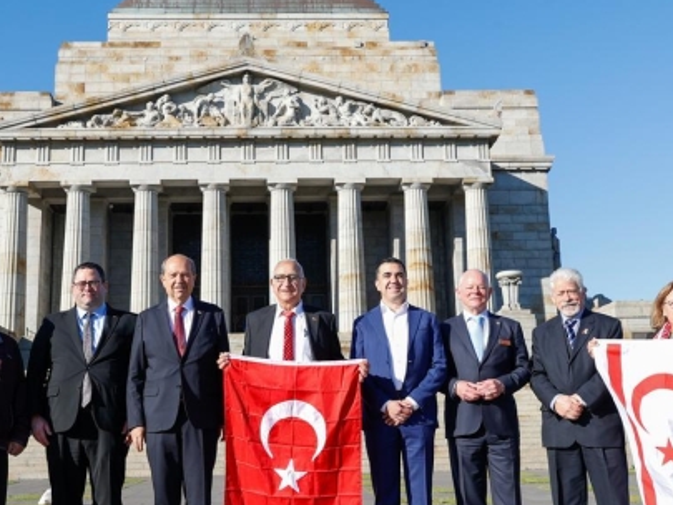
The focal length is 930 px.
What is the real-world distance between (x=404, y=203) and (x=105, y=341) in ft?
87.7

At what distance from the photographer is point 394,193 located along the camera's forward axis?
113ft

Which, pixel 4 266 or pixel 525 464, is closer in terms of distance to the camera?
pixel 525 464

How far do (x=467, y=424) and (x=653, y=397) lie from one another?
143cm

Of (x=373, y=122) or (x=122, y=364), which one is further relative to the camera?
(x=373, y=122)

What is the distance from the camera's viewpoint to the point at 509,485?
733 cm

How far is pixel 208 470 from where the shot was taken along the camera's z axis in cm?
739

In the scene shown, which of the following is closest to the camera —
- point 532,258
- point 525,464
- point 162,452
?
point 162,452

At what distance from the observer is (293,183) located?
32264mm

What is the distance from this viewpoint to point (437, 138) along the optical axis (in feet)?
107

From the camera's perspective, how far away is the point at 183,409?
7.27m

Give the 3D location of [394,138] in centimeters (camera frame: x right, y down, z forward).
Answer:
(202, -397, 3261)

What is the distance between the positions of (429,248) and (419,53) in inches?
409

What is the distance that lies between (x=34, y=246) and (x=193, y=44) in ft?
37.1

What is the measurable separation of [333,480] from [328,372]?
0.83m

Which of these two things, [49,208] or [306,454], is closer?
[306,454]

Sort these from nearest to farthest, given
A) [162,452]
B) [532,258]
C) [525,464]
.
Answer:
1. [162,452]
2. [525,464]
3. [532,258]

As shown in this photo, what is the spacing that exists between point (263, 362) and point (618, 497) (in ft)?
9.61

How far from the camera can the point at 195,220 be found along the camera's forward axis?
37528 millimetres

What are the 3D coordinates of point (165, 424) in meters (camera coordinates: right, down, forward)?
(-1.34, 1.34, 7.21)

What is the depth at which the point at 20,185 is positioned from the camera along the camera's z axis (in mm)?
31264

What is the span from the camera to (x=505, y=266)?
3610 cm

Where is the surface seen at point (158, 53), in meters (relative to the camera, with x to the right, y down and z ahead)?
(-7.37, -8.23, 38.35)
